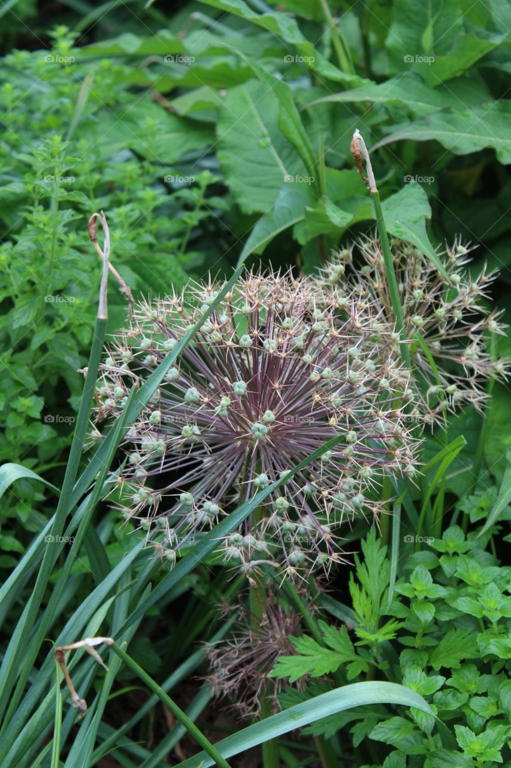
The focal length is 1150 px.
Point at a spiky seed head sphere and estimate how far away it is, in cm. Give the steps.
Pixel: (260, 419)
Edge pixels: (101, 414), (403, 411)
Size in pixels = √((403 - 101)² + (414 - 411)²) = 302 px
True size ≈ 19.0 cm
Distance = focal length × true size / size in pixels = 1150 × 19.0 / 302 = 72.4 cm
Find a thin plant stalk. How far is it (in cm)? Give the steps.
Pixel: (384, 240)
Edge pixels: (358, 131), (409, 366)
Size in pixels = √((409 - 358)² + (366 - 131)²) = 240 px
True size ≈ 14.7 cm
Distance = focal length × true size / size in pixels = 1150 × 14.7 / 240 = 70.4 cm
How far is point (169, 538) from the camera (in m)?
0.69
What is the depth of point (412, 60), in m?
0.98
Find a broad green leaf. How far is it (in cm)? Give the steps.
Pixel: (396, 93)
Edge pixels: (307, 104), (451, 96)
Size in pixels = √((451 - 307)² + (104 - 96)²) = 144 px
True size ≈ 11.7 cm
Distance = focal length × true size / size in pixels = 1150 × 11.7 / 144 = 93.4 cm
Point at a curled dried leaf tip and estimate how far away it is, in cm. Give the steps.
Pixel: (63, 667)
Edge pixels: (73, 705), (87, 638)
Size in pixels = √((87 - 73)² + (705 - 638)²) = 68 px
True size ≈ 3.5 cm
Distance = focal length × true size / size in pixels = 1150 × 3.5 / 68 = 59.2 cm
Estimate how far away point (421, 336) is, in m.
0.79
